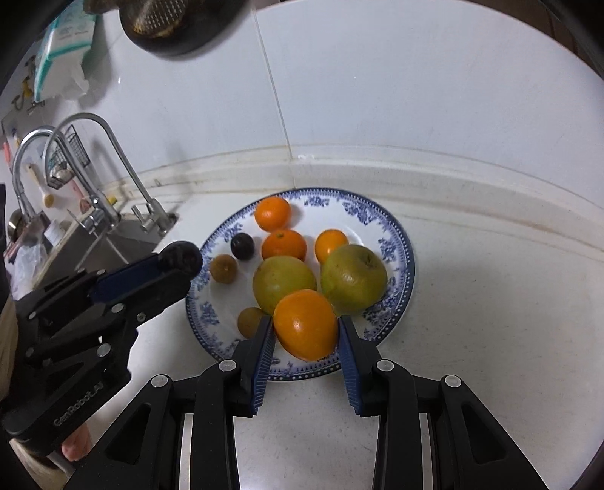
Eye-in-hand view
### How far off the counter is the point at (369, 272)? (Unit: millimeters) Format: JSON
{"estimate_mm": 43}

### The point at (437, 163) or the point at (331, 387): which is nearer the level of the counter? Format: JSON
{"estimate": "point at (331, 387)"}

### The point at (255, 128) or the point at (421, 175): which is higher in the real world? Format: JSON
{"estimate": "point at (255, 128)"}

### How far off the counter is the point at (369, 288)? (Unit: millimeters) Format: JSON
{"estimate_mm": 37}

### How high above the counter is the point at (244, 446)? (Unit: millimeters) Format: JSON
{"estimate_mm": 0}

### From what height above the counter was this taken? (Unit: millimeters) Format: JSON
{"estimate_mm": 170}

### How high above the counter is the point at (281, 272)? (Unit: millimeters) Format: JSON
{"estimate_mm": 48}

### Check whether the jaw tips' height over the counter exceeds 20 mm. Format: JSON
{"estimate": true}

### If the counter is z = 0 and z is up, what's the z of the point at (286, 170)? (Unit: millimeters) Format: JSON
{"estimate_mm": 33}

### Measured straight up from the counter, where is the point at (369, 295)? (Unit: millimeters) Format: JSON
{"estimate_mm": 33}

